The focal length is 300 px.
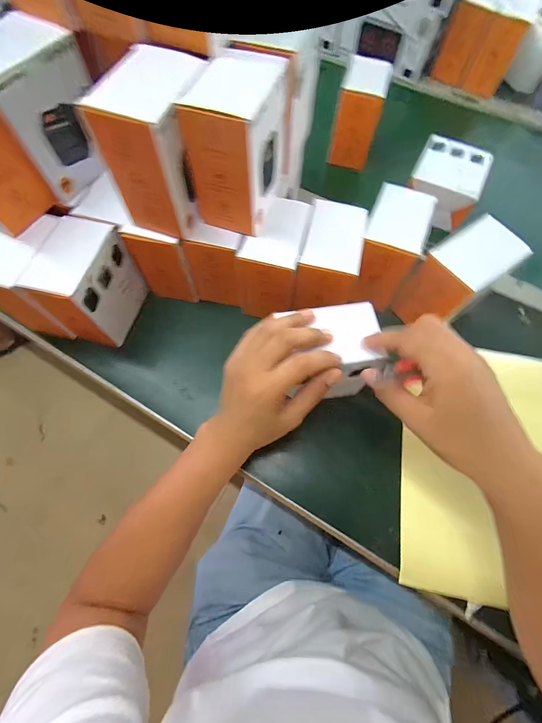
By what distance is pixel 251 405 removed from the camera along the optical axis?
25.6cm

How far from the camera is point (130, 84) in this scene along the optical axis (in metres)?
0.237

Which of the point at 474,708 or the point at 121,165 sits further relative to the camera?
the point at 474,708

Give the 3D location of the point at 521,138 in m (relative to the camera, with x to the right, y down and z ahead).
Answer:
(0.514, -0.458, 0.619)

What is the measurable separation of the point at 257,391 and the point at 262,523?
0.309 meters

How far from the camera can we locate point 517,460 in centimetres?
20.4

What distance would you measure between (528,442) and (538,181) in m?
0.763

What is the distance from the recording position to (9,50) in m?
0.257

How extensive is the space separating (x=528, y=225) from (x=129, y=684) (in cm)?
104.9

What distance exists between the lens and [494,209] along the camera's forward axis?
0.728m

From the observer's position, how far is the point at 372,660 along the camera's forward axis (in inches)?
12.84

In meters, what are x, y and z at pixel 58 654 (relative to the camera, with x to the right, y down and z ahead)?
(-0.159, 0.218, 0.225)

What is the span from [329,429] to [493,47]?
2.446 ft

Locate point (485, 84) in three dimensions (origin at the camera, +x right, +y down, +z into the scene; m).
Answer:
(0.414, -0.532, 0.580)

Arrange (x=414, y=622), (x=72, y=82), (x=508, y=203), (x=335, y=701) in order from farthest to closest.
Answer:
(x=508, y=203)
(x=414, y=622)
(x=72, y=82)
(x=335, y=701)

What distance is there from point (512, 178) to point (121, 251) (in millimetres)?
833

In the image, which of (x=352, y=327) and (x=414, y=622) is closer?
(x=352, y=327)

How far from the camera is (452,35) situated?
1.865ft

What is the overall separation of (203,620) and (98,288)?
0.442 m

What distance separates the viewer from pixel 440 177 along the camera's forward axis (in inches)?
18.25

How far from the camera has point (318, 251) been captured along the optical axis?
0.326 m

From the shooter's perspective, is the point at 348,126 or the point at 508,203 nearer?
the point at 348,126

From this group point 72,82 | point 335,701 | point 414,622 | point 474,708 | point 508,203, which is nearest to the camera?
point 335,701
